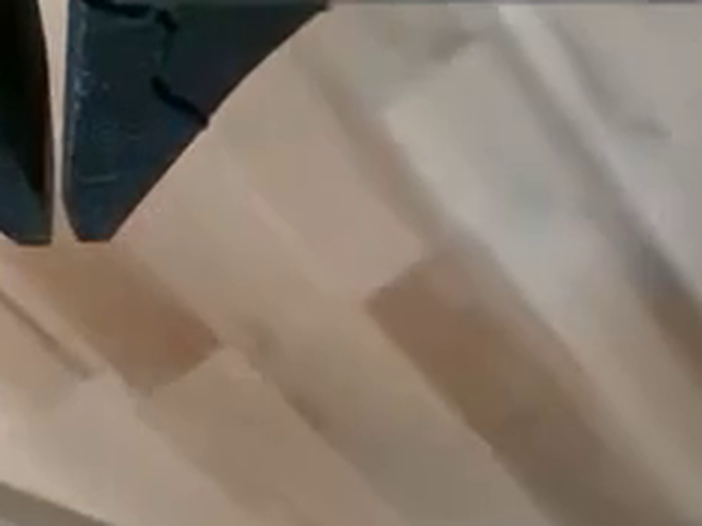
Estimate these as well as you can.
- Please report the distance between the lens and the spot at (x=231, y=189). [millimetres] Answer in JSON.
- {"value_mm": 317}
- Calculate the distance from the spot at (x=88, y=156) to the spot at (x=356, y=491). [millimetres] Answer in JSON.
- {"value_mm": 314}
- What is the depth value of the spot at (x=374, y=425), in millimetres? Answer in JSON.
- {"value_mm": 365}
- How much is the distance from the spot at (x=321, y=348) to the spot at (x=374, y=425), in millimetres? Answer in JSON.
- {"value_mm": 40}
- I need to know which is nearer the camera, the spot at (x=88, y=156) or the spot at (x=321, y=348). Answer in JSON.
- {"value": "spot at (x=88, y=156)"}
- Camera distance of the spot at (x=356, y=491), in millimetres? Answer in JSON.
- {"value_mm": 377}
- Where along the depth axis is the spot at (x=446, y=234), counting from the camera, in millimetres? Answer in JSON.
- {"value_mm": 335}
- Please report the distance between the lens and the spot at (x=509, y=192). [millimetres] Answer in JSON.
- {"value_mm": 332}
